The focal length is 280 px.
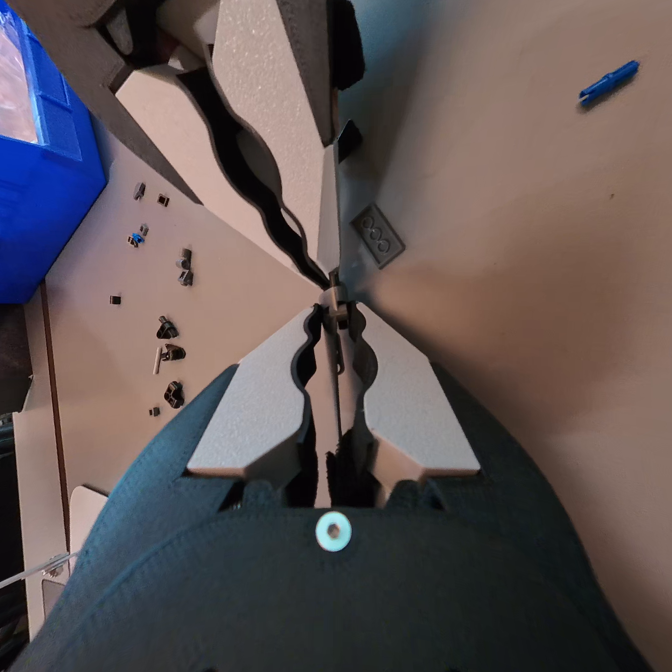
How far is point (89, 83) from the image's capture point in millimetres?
93

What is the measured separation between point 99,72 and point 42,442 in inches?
18.71

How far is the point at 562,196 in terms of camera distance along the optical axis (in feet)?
0.363

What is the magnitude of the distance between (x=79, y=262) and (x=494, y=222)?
16.32 inches

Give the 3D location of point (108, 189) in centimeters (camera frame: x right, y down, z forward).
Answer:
(-23.5, -15.1, 29.1)

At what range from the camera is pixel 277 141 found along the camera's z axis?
96 mm

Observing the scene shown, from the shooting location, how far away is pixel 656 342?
9.8 cm

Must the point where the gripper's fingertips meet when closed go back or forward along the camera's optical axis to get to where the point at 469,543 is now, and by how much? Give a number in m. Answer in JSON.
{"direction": "back", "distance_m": 0.104}

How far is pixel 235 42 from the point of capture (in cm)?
8.0

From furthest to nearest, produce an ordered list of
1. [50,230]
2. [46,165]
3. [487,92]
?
[50,230]
[46,165]
[487,92]

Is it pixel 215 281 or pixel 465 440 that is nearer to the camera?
pixel 465 440

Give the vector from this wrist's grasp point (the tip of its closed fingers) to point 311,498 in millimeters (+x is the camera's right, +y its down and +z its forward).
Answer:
(-14, 110, 12)

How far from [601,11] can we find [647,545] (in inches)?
7.65

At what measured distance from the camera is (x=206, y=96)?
96 mm

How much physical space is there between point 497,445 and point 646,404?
7.6 centimetres

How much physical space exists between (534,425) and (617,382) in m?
0.031

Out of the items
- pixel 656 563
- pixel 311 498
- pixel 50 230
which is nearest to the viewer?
pixel 656 563

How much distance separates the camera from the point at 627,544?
3.96 inches

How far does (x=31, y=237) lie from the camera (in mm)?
310

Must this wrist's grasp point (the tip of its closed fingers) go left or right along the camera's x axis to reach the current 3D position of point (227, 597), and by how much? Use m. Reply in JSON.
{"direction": "left", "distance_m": 0.016}

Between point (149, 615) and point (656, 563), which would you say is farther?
point (656, 563)

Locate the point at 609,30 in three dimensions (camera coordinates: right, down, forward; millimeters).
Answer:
(101, -113, 104)

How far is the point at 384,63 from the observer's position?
0.481 feet

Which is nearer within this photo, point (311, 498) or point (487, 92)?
point (487, 92)

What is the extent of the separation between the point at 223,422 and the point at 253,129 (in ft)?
0.308

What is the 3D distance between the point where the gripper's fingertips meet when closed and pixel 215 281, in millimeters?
110

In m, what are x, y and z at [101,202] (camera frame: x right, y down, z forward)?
(-0.248, -0.141, 0.298)
